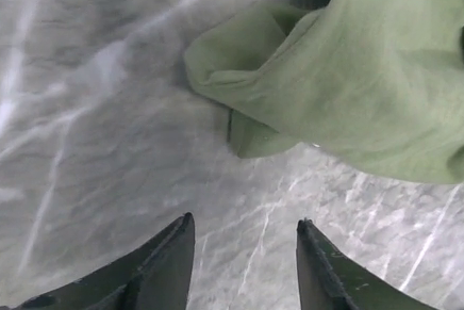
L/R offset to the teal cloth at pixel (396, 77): right: 5.2 centimetres
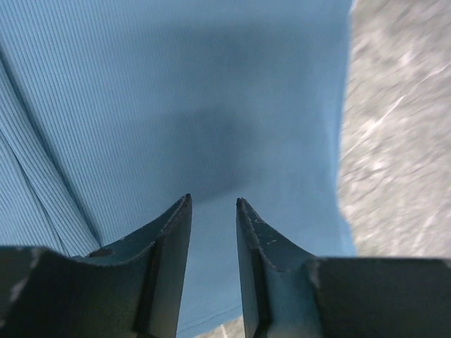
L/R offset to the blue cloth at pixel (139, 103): left: 3.9 centimetres
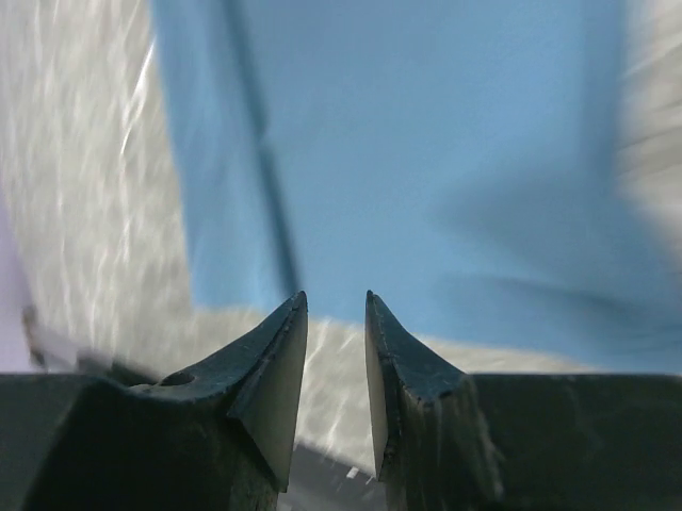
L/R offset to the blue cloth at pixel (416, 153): right: 3.6 centimetres
